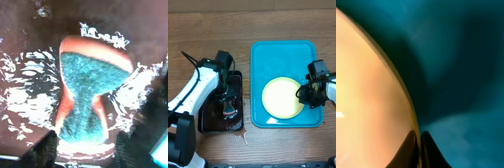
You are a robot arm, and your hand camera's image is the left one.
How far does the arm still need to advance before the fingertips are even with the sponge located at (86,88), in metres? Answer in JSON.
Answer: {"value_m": 0.02}
